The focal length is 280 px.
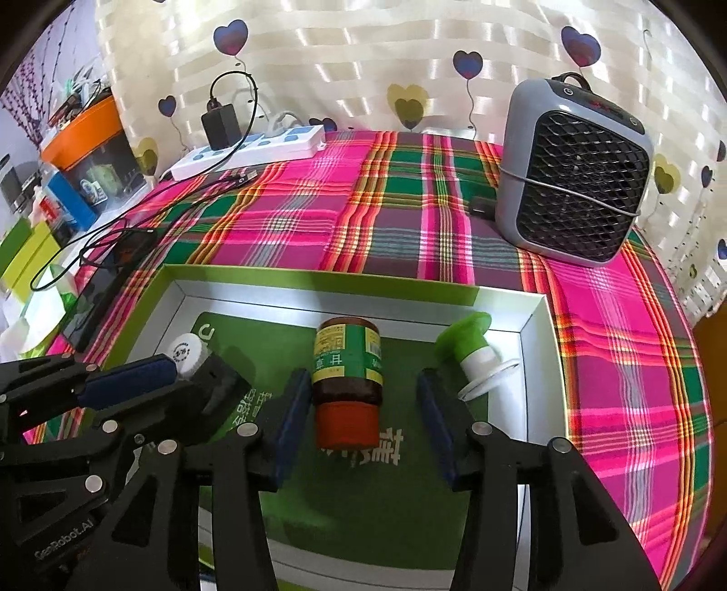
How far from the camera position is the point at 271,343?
6.12 inches

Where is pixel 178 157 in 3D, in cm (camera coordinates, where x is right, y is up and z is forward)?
(-35.9, 28.9, 40.7)

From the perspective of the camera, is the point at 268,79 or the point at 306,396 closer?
the point at 306,396

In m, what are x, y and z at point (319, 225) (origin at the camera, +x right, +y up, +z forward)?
(-0.034, 0.064, 0.220)

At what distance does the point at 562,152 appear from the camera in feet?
0.383

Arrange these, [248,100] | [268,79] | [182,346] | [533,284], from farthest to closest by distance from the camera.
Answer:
[248,100] > [268,79] > [533,284] > [182,346]

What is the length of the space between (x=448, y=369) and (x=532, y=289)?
0.089m

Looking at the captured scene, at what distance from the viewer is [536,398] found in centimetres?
11.2

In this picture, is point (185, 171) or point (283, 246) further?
point (185, 171)

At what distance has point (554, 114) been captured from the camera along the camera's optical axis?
10.3cm

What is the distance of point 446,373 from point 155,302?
0.191 m

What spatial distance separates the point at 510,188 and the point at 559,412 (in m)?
0.142

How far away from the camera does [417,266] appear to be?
0.187m

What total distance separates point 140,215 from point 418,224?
1.271 ft

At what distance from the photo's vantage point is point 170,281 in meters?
0.168

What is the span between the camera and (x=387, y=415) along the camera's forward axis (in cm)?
12.6

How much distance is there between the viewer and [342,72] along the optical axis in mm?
296

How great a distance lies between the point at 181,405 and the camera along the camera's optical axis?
9.9 cm

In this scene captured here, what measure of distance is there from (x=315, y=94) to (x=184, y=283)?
1.133 feet

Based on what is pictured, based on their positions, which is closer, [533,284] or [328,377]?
[328,377]

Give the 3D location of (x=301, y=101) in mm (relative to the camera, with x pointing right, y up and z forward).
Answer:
(-93, 315, 341)

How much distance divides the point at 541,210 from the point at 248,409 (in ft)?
0.707

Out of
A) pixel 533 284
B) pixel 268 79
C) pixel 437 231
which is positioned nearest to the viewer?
pixel 533 284
